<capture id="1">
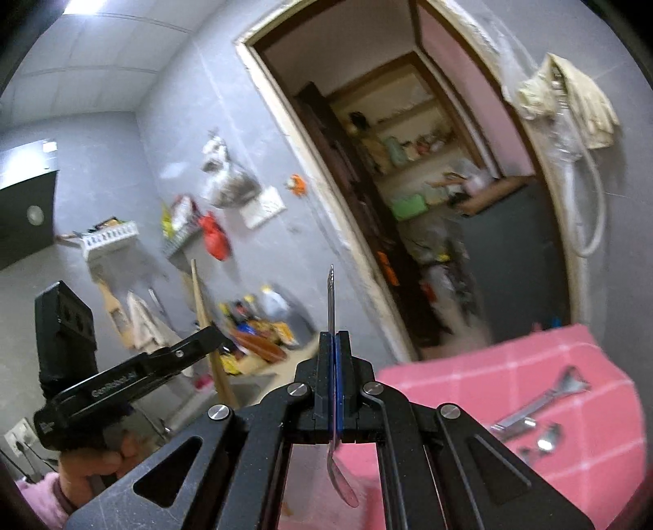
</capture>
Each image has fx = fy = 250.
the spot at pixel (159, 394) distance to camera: 74 cm
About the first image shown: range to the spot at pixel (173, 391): 80 cm
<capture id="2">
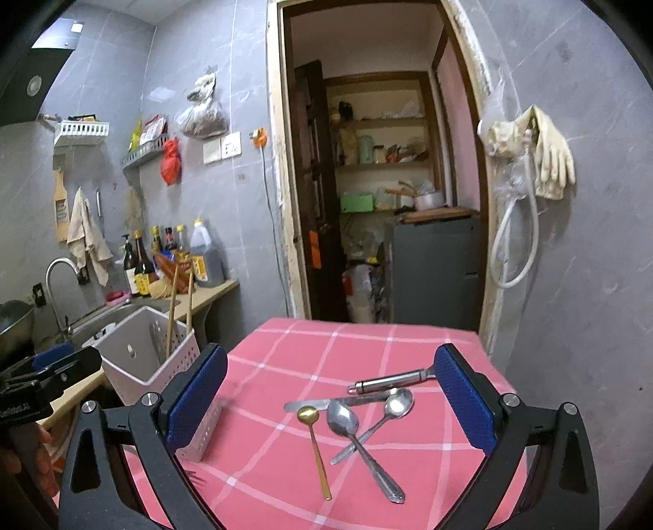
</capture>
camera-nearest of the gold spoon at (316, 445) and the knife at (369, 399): the gold spoon
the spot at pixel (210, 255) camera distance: 83 cm
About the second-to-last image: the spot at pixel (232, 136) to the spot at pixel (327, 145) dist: 80 cm
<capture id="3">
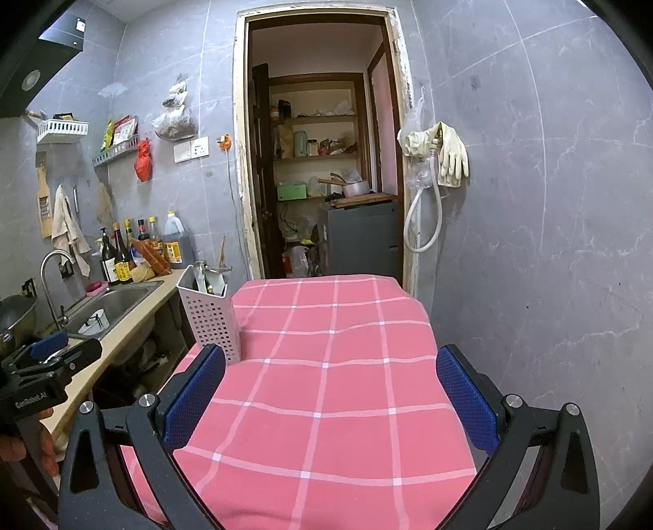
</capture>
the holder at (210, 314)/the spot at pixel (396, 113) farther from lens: the spot at pixel (396, 113)
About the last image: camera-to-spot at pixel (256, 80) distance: 140 cm
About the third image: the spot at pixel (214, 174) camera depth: 91 cm
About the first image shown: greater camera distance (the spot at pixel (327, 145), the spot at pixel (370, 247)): the spot at pixel (327, 145)
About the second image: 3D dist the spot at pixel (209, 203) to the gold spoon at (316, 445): 88 cm
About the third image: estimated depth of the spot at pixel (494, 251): 66 cm
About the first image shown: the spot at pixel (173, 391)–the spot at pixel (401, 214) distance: 174 cm
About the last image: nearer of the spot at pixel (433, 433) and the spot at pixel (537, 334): the spot at pixel (433, 433)
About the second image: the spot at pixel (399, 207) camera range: 184 cm
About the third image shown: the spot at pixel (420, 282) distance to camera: 114 cm
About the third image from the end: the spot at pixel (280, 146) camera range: 74 cm
